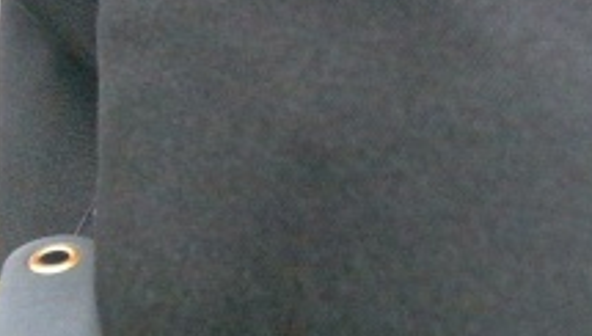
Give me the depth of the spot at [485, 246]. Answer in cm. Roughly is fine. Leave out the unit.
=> 6
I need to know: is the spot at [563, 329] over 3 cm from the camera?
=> Yes
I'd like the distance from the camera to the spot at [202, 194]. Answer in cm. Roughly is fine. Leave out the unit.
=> 6
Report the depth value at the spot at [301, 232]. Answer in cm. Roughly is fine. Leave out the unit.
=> 6
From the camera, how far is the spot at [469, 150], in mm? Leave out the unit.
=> 58
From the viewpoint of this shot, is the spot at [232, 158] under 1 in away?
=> No
